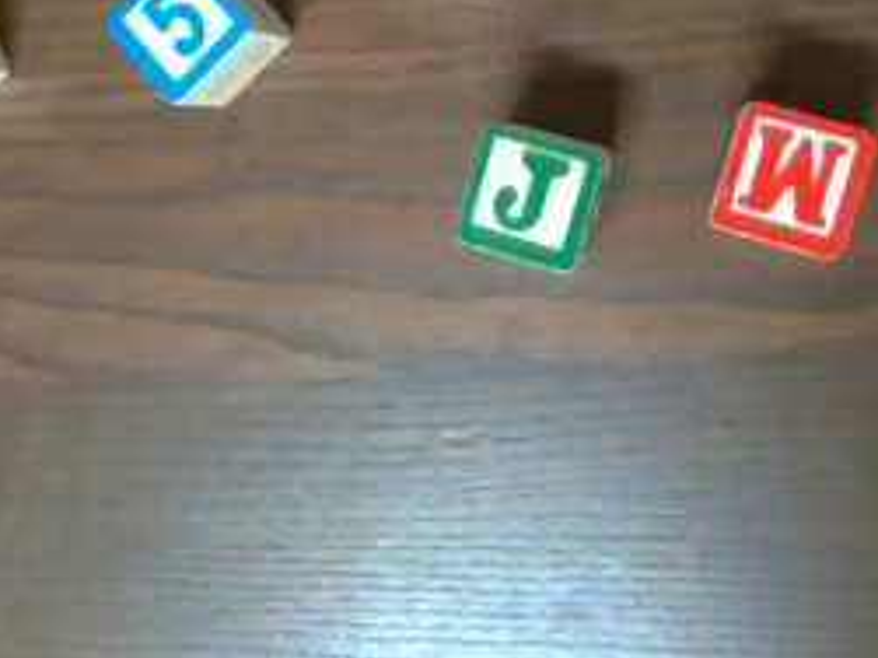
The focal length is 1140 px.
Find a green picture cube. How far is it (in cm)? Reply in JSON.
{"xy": [540, 173], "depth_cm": 26.9}
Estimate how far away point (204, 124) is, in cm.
32.2
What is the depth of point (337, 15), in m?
0.310
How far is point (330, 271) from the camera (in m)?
0.316
